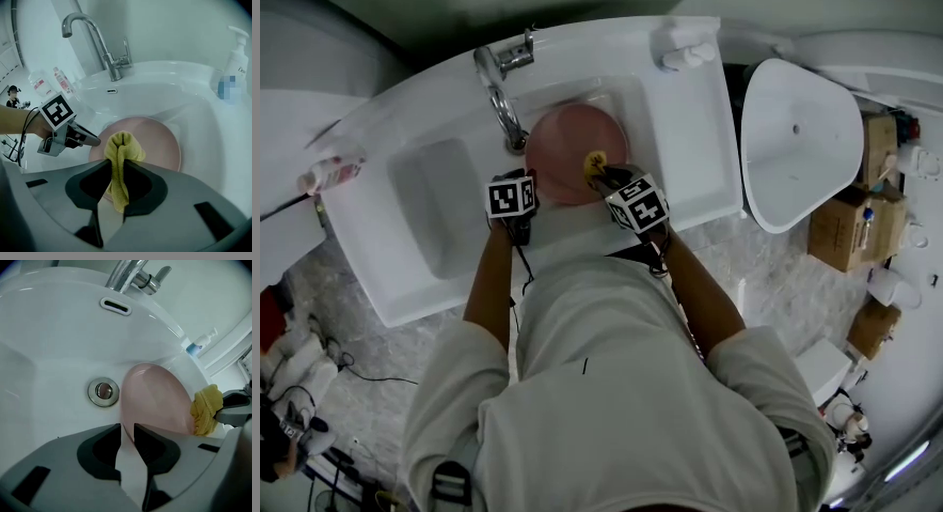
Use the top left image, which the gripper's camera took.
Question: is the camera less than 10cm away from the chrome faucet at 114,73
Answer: Nope.

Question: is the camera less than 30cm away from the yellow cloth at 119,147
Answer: Yep.

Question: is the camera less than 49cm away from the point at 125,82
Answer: Yep.

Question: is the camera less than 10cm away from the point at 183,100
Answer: Nope.

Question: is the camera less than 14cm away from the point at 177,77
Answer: Nope.

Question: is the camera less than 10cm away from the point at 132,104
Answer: Nope.

